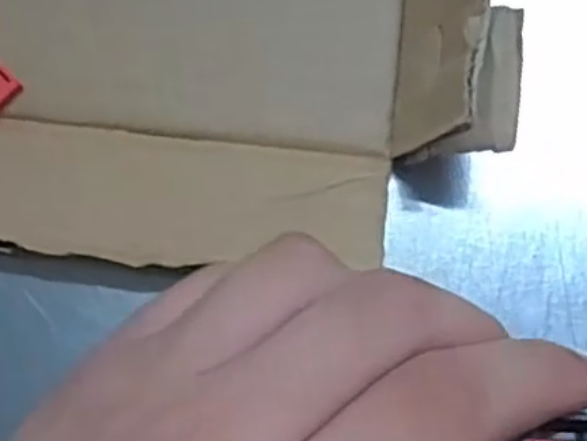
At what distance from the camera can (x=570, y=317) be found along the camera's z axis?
193mm

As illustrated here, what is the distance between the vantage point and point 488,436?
129 mm

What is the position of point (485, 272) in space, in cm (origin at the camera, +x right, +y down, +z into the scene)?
(4.8, 1.4, 19.5)

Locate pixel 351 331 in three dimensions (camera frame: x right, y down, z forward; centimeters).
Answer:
(1.1, 2.1, 14.2)

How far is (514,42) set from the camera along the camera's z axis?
7.11 inches

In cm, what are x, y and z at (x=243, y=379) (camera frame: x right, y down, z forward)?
(-0.9, 2.9, 14.1)

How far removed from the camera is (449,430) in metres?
0.128

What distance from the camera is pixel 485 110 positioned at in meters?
0.179

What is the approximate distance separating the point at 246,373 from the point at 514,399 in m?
0.048

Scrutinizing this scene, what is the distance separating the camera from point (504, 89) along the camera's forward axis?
7.06 inches

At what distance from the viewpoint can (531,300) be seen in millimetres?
194

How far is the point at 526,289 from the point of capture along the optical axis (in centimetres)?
19.5

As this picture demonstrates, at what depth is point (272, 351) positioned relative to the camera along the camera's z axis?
0.143 metres
